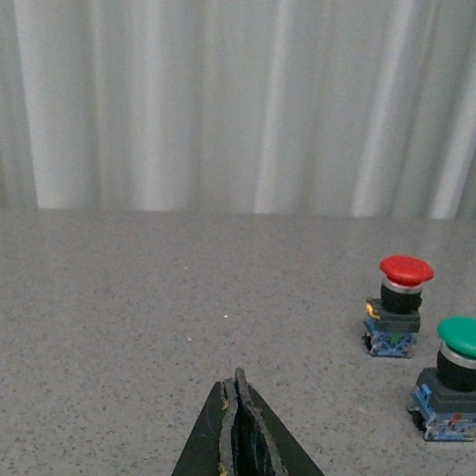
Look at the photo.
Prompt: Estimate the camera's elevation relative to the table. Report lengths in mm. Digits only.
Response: 222

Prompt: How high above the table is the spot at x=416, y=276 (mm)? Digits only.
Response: 74

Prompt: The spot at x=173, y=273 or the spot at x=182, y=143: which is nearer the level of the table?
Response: spot at x=173, y=273

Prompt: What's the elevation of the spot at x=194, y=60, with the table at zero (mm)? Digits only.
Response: 198

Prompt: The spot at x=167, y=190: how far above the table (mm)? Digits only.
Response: 27

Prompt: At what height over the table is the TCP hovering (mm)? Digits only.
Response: 155

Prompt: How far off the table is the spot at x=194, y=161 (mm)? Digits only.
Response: 68

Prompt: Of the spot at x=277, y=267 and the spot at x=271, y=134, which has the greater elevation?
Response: spot at x=271, y=134

